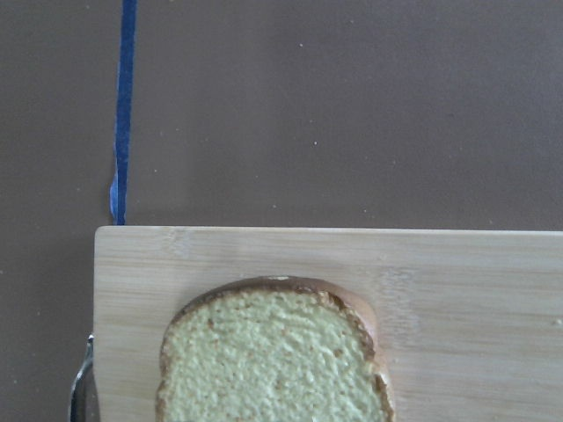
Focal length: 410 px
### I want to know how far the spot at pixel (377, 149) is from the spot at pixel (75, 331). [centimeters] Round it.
That's roughly 21 centimeters.

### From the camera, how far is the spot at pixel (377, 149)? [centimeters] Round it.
I'd estimate 21 centimeters.

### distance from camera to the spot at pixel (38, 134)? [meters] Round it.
Estimated at 0.26 meters.

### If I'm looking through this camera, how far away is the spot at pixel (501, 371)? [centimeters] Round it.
Approximately 18 centimeters.

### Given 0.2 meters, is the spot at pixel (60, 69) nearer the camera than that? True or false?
false

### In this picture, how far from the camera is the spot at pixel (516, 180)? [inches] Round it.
Somewhere near 8 inches.

